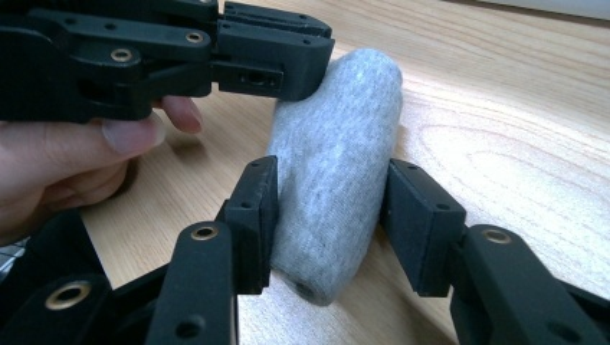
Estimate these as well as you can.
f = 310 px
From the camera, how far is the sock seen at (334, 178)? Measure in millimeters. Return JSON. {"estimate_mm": 82}
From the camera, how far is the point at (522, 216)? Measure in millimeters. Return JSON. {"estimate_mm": 98}
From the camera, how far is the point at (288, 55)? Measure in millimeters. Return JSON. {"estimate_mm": 106}
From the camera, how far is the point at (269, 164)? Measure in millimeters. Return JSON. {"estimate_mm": 88}
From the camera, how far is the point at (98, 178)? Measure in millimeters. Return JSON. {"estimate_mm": 144}
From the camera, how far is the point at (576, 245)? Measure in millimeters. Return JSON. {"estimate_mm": 90}
